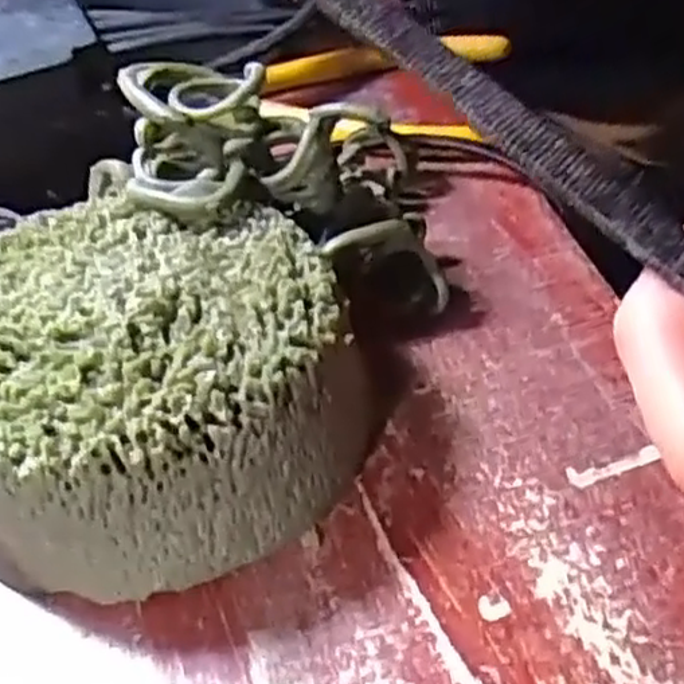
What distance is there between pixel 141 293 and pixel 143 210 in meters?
0.037

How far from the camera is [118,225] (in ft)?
0.782

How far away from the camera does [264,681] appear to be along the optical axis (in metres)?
0.184

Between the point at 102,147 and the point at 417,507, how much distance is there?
7.25 inches

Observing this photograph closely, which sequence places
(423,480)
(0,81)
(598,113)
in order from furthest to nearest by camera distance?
(598,113), (0,81), (423,480)

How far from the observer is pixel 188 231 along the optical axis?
236 mm

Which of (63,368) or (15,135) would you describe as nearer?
(63,368)

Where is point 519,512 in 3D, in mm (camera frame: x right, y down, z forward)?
(42, 41, 209)

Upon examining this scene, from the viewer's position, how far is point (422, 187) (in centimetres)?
31.7

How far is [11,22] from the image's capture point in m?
0.339

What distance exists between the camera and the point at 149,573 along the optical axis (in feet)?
0.653

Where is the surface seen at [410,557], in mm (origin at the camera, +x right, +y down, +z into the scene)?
(16, 50, 204)

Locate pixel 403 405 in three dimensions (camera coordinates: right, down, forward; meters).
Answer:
(0.017, 0.017, 0.240)

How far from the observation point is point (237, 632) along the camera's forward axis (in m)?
0.194

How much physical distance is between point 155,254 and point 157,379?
4.3cm

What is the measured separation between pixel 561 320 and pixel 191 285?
108 millimetres

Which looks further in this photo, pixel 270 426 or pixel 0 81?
pixel 0 81

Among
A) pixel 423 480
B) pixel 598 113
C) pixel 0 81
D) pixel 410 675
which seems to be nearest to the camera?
pixel 410 675

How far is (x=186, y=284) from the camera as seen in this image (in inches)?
8.54

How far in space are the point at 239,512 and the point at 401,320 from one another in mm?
90

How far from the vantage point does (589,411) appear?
231 millimetres

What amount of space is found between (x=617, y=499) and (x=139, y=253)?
0.131m

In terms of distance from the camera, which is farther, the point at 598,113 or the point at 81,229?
the point at 598,113
